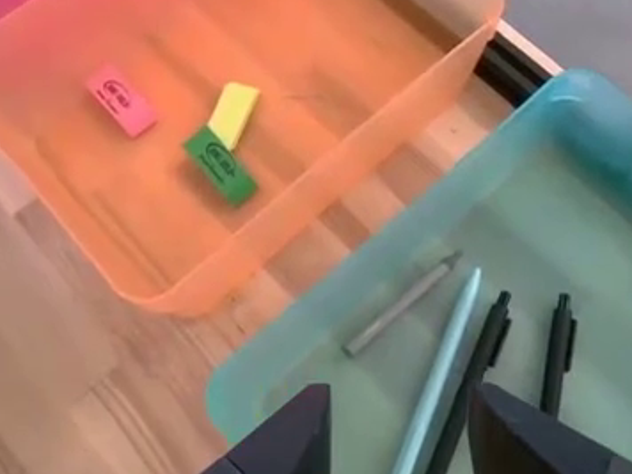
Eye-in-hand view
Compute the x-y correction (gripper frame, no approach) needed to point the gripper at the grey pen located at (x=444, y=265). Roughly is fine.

4cm to the right / 4cm down.

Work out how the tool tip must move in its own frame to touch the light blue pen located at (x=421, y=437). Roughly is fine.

3cm to the right / 12cm down / 17cm forward.

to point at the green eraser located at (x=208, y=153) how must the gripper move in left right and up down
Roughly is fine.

10cm to the left / 2cm up.

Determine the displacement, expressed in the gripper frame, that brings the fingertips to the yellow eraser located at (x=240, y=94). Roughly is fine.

8cm to the left / 5cm up / 29cm forward.

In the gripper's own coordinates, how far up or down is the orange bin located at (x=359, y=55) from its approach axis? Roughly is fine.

8cm up.

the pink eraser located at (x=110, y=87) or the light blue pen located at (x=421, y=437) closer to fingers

The light blue pen.

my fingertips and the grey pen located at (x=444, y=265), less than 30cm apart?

Yes.

